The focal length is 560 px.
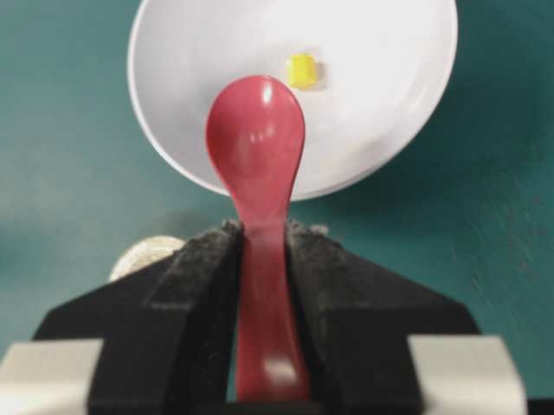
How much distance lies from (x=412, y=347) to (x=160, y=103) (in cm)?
23.1

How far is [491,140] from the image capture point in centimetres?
29.4

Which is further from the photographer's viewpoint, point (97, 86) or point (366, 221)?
point (97, 86)

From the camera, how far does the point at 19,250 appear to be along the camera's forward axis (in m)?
0.350

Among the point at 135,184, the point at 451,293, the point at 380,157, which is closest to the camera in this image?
the point at 380,157

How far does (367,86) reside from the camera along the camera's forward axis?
0.299 meters

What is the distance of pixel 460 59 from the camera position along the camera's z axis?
306 mm

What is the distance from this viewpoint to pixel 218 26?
12.28 inches

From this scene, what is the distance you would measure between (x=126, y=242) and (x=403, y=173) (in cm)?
16.4

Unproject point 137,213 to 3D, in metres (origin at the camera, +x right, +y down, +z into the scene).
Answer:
(-0.081, -0.002, 0.335)

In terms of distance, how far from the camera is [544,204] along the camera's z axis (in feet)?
0.925

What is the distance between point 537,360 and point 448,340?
0.731 feet

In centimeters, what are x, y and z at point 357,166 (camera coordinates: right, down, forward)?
(3.8, -2.3, 25.7)

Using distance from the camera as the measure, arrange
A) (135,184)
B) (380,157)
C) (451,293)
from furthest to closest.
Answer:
1. (135,184)
2. (451,293)
3. (380,157)

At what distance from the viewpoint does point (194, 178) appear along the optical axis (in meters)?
0.256

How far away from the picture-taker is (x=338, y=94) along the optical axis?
30.7cm

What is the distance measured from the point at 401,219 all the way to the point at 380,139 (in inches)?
2.02

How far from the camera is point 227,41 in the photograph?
0.316m

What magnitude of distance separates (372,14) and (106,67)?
17.1 centimetres

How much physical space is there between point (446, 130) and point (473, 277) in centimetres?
7.9

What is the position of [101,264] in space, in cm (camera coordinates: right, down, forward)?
(-10.2, 2.9, 33.5)

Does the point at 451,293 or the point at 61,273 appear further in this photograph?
the point at 61,273
